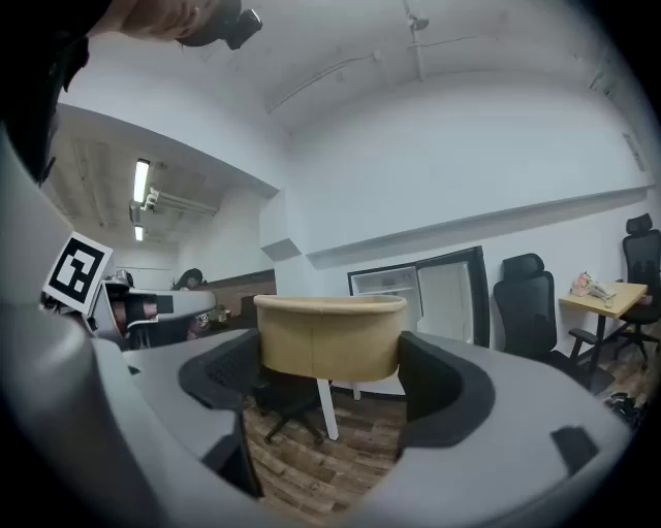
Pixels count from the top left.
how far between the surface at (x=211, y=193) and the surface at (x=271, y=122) 2255 millimeters.
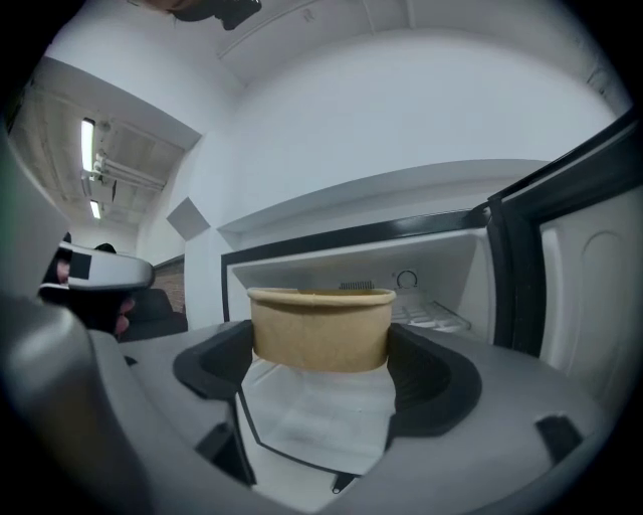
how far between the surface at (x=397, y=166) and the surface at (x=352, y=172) 150 millimeters.
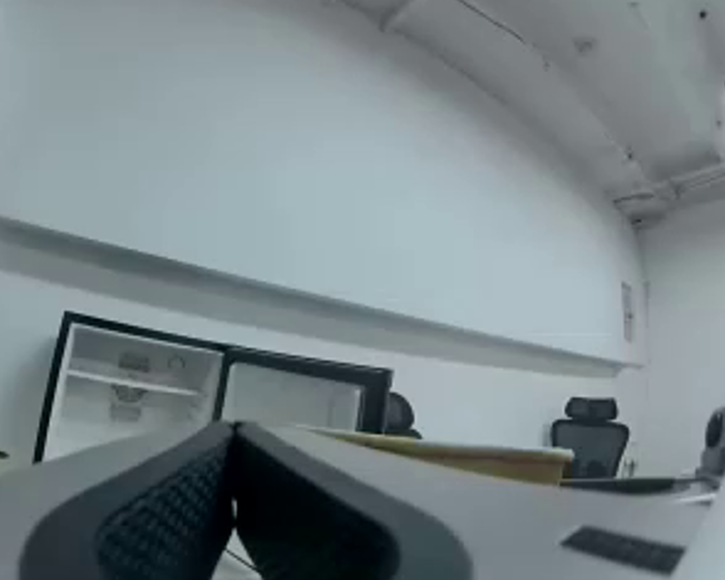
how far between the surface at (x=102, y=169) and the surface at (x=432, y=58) 2107 millimeters.
